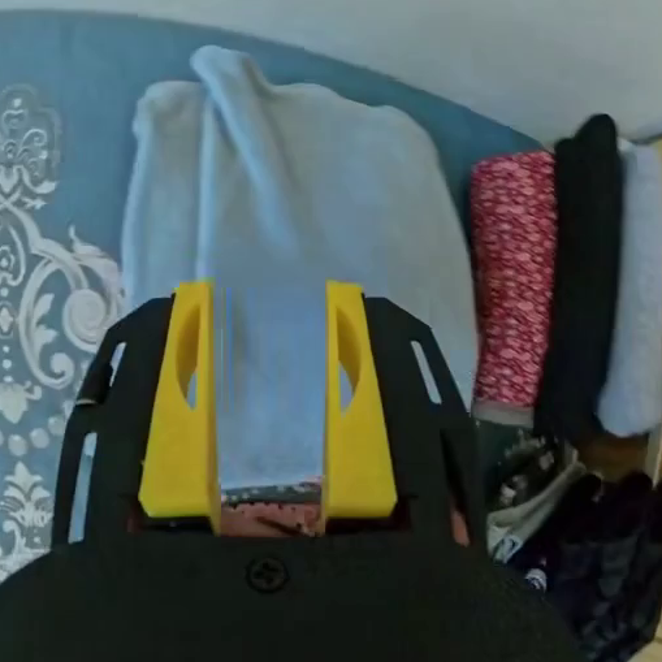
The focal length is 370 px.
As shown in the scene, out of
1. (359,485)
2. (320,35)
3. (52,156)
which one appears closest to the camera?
(359,485)

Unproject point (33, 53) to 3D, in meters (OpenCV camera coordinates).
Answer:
(-0.263, -0.253, 0.194)

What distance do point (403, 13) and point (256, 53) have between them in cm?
16.2

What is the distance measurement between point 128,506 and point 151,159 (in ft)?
0.969

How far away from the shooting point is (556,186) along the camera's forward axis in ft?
1.249

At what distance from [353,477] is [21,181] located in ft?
1.121

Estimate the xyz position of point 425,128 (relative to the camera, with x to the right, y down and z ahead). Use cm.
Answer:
(13.5, -26.3, 43.3)

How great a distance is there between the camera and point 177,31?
0.867ft

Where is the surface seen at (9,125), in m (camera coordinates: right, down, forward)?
(-0.274, -0.177, 0.201)

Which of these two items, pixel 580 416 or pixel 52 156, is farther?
pixel 580 416

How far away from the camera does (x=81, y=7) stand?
202 millimetres

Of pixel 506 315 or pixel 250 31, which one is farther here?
pixel 506 315

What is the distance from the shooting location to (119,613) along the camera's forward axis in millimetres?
40

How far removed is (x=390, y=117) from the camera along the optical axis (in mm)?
375

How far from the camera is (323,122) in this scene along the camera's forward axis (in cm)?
33.7

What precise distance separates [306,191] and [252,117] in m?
0.085

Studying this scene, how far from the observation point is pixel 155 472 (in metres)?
0.064

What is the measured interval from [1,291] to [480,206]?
0.530 meters

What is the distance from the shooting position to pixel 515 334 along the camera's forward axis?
42.4cm

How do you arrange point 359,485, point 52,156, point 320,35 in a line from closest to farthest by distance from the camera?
point 359,485 → point 52,156 → point 320,35

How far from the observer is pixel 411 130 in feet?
1.260

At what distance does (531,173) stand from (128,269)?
459 millimetres
